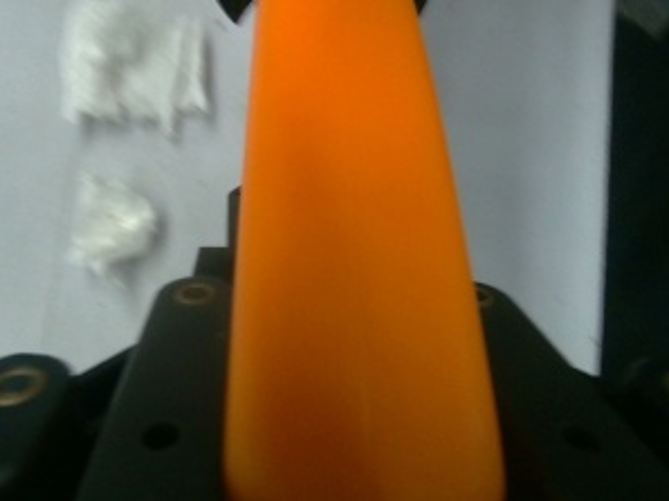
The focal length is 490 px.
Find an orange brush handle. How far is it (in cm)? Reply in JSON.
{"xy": [364, 459], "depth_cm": 6.0}
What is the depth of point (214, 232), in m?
0.18
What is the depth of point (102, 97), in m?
0.18
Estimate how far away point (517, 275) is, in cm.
18.2
